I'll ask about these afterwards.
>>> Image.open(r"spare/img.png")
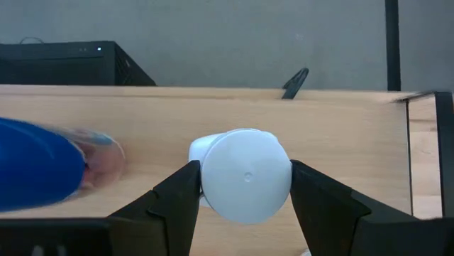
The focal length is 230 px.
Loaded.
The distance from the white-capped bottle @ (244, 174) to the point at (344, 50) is 4 feet.
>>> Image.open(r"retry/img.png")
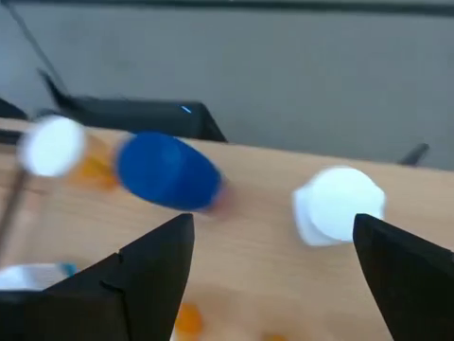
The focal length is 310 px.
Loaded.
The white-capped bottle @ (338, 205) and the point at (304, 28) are 5 feet apart.
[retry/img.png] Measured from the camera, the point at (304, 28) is 5 feet away.
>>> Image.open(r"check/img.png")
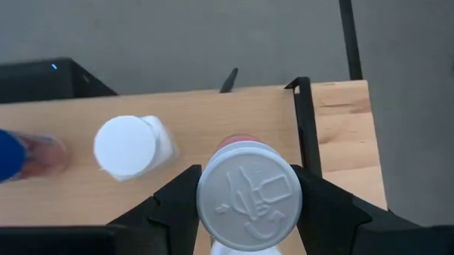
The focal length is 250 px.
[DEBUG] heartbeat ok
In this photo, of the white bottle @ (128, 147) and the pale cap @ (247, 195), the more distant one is the white bottle.
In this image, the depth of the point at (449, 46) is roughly 5 feet.
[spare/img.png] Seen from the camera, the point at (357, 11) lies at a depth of 4 feet.
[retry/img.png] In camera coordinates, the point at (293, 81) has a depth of 5 feet.
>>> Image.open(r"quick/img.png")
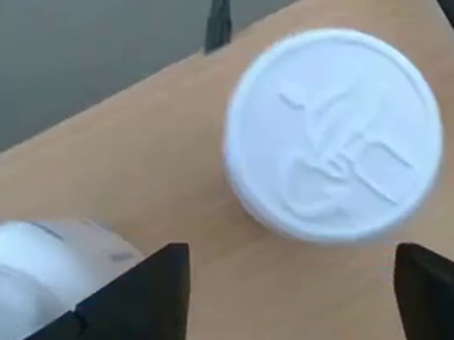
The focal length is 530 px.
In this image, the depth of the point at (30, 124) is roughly 4 feet.
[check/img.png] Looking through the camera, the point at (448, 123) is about 5 feet away.
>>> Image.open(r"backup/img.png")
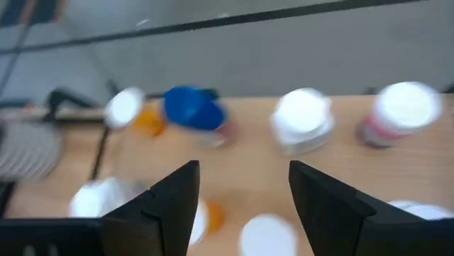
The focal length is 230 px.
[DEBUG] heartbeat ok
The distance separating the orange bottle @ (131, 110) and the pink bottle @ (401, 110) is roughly 1 foot.
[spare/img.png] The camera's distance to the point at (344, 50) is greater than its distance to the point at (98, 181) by 4 feet.
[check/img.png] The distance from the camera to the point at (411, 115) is 5 feet.
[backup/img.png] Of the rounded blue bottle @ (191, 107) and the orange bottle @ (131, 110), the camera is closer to the rounded blue bottle.
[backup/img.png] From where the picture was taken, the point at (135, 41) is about 6 feet away.
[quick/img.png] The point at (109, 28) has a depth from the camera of 4 feet.
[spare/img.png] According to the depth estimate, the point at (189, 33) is 4 feet from the camera.
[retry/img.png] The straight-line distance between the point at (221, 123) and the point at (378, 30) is 3 feet.
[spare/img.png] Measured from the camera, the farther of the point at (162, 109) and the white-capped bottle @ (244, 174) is the point at (162, 109).
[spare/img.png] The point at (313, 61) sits 4 feet from the camera.
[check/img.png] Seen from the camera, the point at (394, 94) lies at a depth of 5 feet.
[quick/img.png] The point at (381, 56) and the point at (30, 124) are 4 feet apart.
